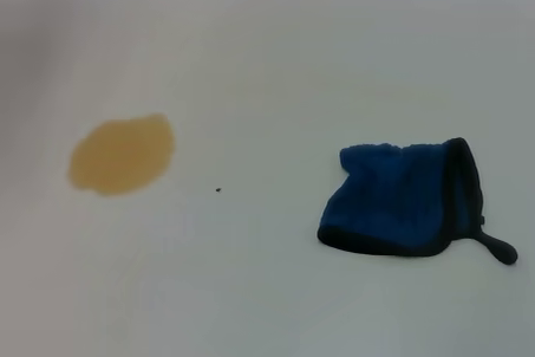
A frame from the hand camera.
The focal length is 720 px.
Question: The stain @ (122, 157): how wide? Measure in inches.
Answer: About 3.4 in across.

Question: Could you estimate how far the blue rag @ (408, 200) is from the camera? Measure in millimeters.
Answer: That's 580 mm.

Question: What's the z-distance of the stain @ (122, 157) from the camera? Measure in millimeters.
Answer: Maybe 612 mm.

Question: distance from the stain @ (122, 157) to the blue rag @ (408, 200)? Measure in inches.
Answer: It comes to 9.7 in.

